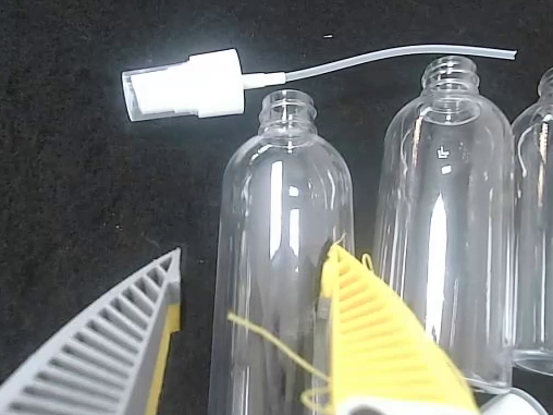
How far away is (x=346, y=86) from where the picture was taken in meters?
0.20

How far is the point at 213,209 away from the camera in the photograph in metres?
0.18

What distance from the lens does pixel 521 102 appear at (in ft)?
0.70

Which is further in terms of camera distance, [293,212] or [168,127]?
[168,127]

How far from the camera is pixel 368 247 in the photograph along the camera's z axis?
181 mm

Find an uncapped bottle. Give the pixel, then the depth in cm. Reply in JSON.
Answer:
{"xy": [277, 269], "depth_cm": 14.3}

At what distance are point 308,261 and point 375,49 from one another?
11.3cm

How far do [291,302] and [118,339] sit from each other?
0.167 feet

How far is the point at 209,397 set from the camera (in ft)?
0.49

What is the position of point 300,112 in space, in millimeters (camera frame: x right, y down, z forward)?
(8, -30, 156)

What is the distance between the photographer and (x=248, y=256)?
14.7 centimetres

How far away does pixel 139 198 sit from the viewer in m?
0.17

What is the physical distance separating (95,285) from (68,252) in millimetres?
15

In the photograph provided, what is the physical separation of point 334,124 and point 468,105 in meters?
0.05

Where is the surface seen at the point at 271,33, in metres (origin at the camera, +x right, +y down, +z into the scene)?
(-0.002, -0.073, 0.207)

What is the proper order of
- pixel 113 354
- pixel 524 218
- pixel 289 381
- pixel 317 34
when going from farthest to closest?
pixel 317 34
pixel 524 218
pixel 289 381
pixel 113 354

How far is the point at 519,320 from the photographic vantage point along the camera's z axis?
6.19 inches

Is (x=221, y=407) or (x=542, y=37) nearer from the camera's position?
(x=221, y=407)
